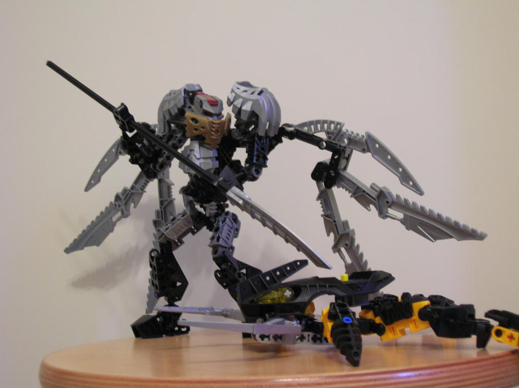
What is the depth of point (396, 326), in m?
0.523
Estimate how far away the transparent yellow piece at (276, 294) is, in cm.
53.7
